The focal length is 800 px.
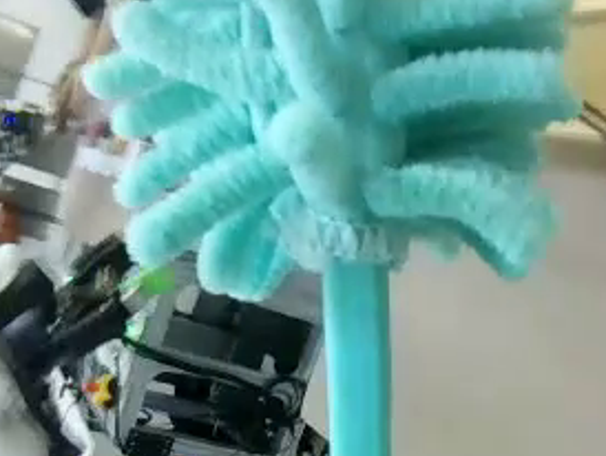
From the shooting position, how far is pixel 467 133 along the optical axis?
0.359ft

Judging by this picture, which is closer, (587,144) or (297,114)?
(297,114)

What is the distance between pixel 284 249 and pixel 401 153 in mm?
22

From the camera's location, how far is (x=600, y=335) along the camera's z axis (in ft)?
2.474

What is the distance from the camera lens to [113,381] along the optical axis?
238.7 cm

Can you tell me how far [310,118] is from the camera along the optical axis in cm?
10.1

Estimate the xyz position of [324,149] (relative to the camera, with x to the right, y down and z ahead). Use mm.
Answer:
(3, -10, 101)

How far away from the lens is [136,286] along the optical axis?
2.074 feet

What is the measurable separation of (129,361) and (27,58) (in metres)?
4.461

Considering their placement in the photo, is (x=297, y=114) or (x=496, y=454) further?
(x=496, y=454)

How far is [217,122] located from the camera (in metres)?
0.115

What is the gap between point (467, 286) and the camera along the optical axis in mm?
956

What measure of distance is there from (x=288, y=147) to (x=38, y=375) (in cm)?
61.6

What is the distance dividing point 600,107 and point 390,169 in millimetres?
581

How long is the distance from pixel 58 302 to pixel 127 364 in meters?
1.743

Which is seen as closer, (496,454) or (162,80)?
(162,80)

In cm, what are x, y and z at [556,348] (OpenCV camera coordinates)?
(26.5, 12.3, 80.0)

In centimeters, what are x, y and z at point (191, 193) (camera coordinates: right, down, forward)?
(-1.6, -0.5, 11.5)

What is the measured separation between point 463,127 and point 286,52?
0.027m

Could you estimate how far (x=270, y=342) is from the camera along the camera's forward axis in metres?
2.729

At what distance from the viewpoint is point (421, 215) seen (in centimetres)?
10.7
